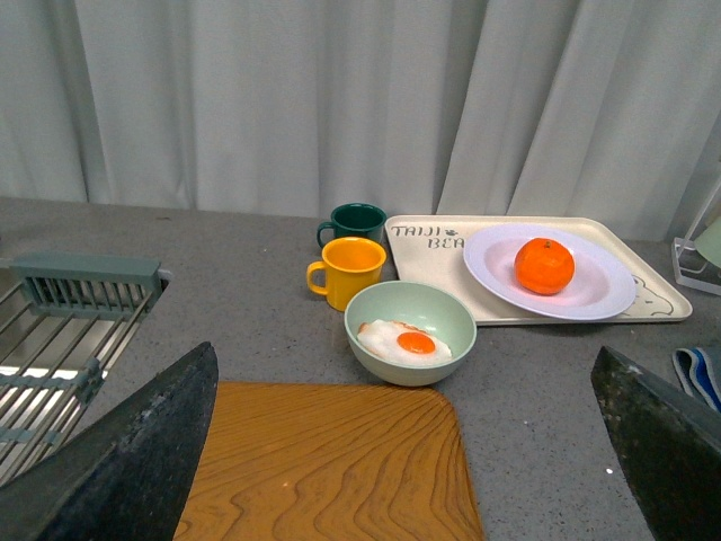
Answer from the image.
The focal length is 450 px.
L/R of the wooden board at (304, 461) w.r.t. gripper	left
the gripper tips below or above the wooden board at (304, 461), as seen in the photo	above
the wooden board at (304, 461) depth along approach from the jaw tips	0.164 m
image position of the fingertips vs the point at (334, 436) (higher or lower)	higher
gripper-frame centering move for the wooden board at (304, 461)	left: 0.055 m, down: 0.247 m
